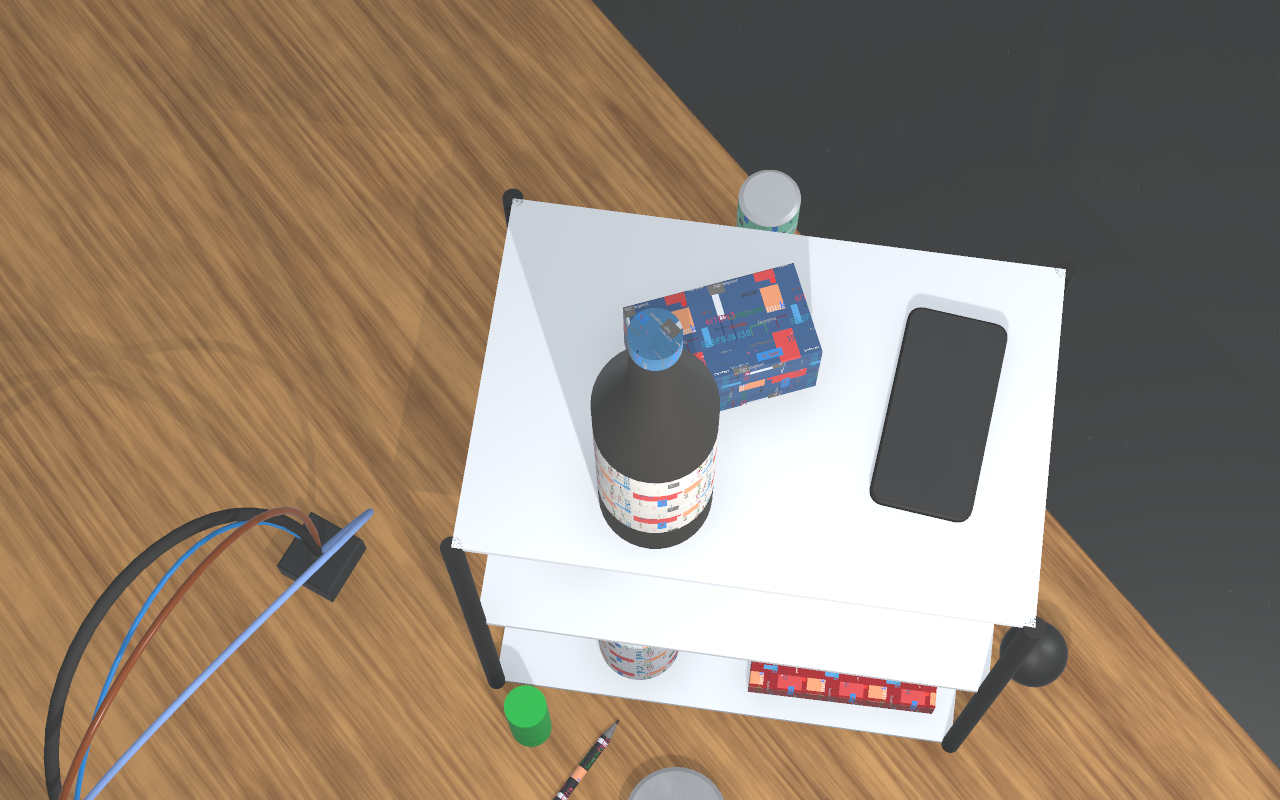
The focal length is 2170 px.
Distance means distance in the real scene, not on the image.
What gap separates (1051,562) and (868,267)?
1.590 ft

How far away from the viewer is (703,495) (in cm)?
136.8

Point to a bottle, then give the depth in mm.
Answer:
(655,435), 1238 mm

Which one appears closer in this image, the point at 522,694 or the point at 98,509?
the point at 522,694

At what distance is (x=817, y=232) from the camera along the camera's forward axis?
9.592 ft

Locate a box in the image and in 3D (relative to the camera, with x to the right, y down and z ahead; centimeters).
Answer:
[747,334], at (7.0, -4.2, 140.9)

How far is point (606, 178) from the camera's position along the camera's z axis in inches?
78.58

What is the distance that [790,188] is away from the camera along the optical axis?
6.052 ft

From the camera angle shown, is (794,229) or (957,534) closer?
(957,534)

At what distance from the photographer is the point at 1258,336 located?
2871mm

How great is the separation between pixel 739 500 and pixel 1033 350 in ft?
0.75

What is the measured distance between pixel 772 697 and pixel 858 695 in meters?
0.07

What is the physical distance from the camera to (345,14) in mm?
2053

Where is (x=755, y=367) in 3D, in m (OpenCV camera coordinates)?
(0.075, -0.021, 1.402)

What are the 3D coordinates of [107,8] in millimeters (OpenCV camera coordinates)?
(-504, -371, 2057)

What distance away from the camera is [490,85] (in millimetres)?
2028

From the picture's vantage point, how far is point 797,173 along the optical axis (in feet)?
9.69

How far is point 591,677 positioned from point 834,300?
19.47 inches

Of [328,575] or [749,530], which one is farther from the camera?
[328,575]
